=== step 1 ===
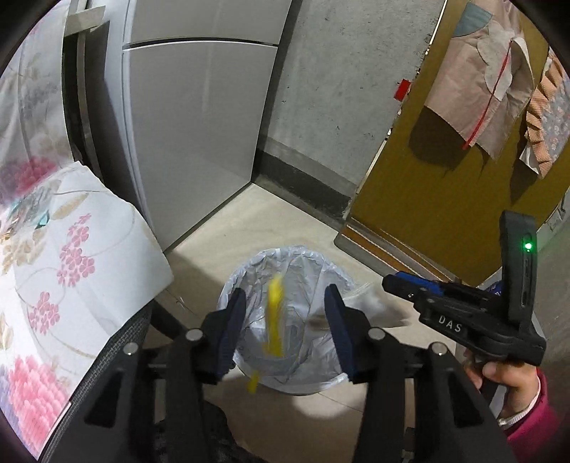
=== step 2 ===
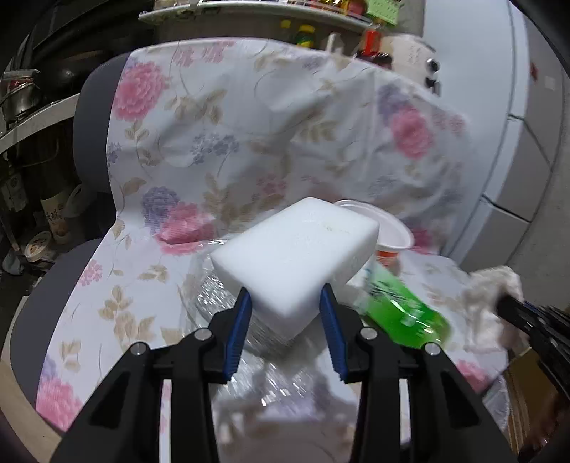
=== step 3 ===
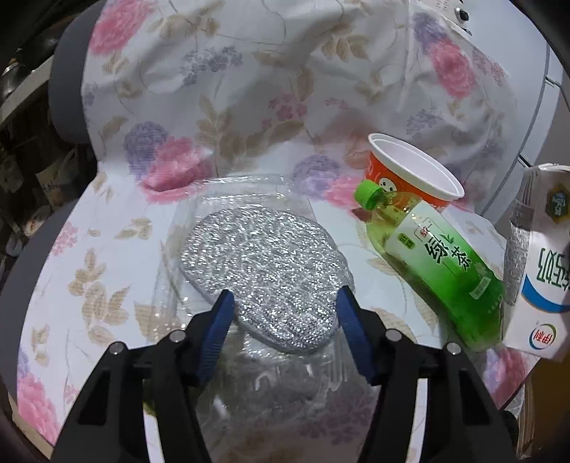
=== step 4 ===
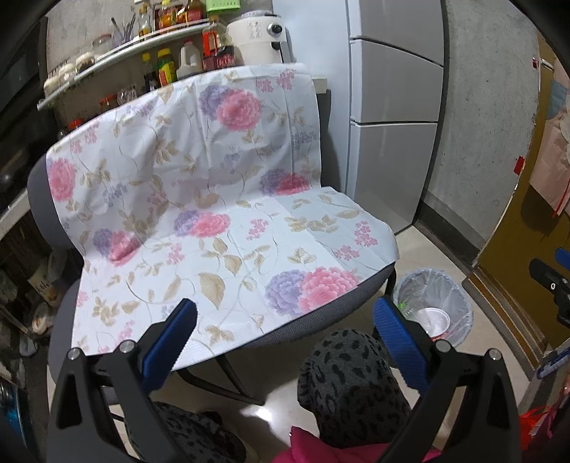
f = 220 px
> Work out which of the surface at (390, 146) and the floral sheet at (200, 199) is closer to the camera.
the floral sheet at (200, 199)
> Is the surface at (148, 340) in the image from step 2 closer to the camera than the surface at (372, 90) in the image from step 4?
yes
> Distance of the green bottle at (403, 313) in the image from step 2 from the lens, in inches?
8.3 inches
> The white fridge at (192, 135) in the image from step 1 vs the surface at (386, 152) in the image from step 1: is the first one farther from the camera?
no
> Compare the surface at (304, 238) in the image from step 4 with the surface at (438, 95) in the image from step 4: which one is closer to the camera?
the surface at (304, 238) in the image from step 4
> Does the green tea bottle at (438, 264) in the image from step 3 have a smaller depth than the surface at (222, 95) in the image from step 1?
yes
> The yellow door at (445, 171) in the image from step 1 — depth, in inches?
21.3 inches
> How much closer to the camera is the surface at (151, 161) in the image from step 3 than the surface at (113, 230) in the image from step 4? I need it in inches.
7.3 inches
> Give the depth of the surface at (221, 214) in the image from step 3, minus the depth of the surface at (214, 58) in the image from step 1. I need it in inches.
-7.1 inches
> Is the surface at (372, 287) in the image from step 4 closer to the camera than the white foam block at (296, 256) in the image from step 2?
no
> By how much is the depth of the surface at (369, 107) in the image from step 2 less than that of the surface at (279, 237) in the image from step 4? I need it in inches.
5.9 inches
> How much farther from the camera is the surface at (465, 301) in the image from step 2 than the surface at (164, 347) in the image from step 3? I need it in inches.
9.4 inches
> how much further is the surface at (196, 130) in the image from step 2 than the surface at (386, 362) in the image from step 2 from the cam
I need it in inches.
8.6 inches
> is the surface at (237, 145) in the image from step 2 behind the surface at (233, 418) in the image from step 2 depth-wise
yes
